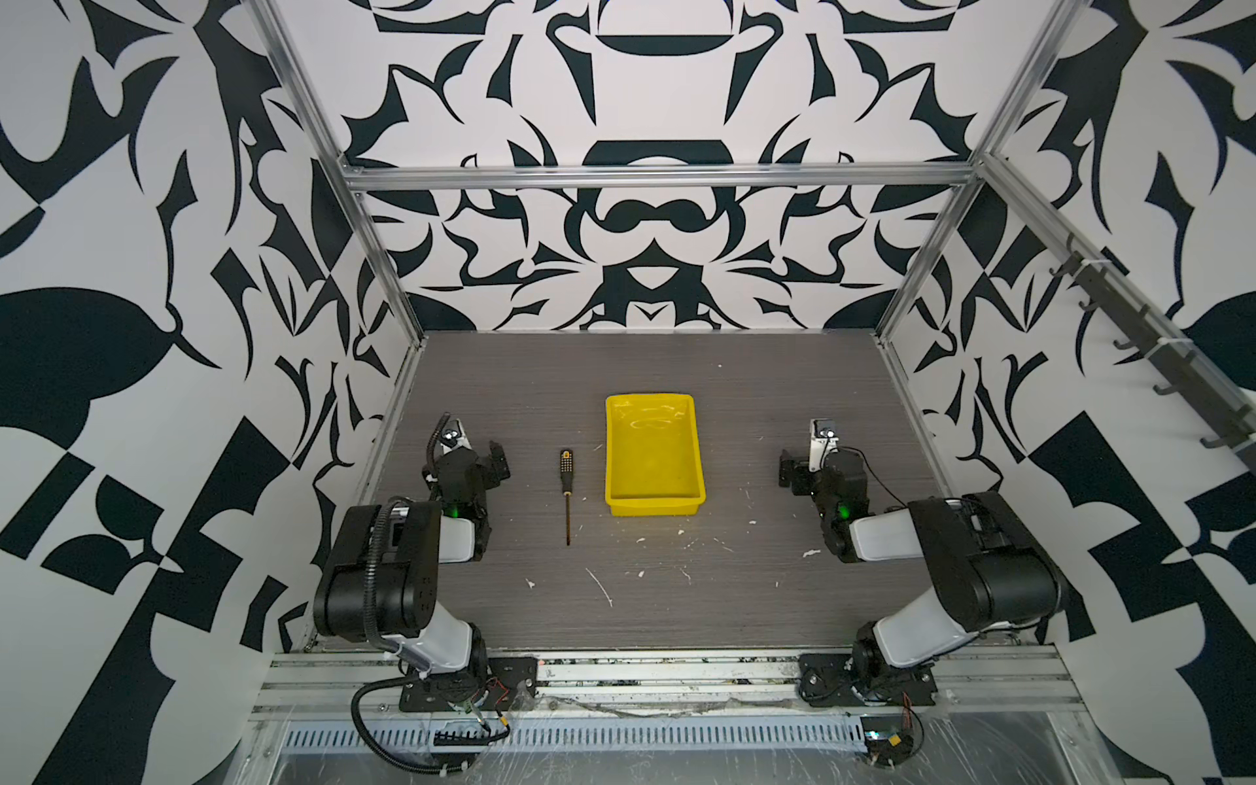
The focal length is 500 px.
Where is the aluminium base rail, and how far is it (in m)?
(763, 674), 0.769 m
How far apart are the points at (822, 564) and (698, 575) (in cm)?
22.1
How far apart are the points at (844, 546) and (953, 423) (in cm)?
50.2
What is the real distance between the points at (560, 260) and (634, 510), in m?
0.580
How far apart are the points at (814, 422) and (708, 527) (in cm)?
27.5
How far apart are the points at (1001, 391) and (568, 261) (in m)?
0.889
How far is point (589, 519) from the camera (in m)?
0.933
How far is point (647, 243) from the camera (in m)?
1.099
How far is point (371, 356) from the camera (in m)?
1.098
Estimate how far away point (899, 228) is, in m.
1.058
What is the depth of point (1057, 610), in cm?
46.0
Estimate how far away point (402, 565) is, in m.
0.472
